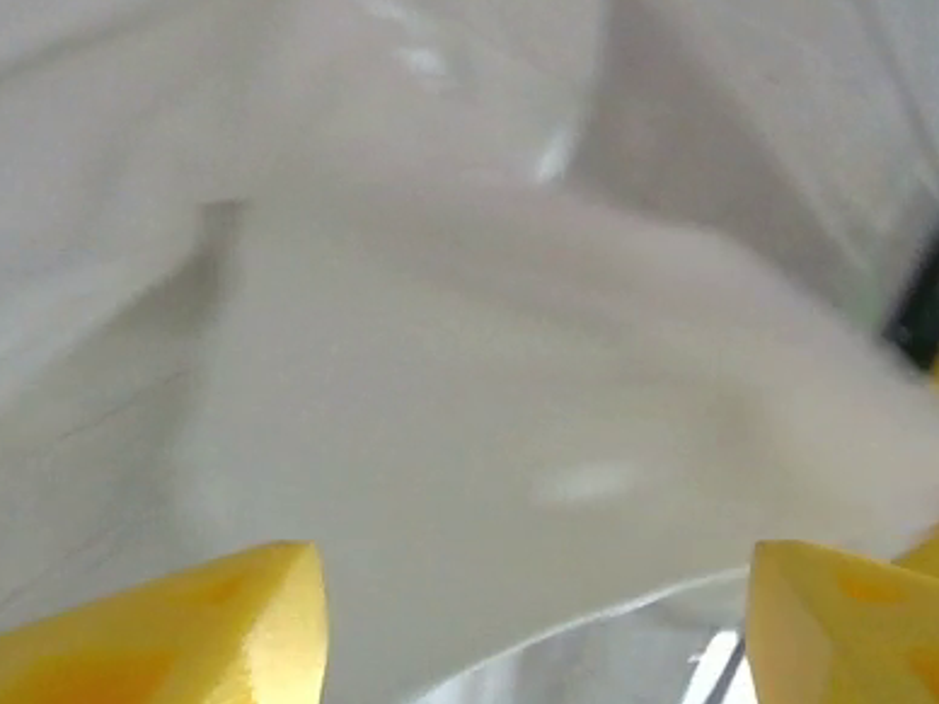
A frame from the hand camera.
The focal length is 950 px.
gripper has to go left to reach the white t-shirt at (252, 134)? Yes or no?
yes
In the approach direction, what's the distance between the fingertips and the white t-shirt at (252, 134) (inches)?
5.4 inches
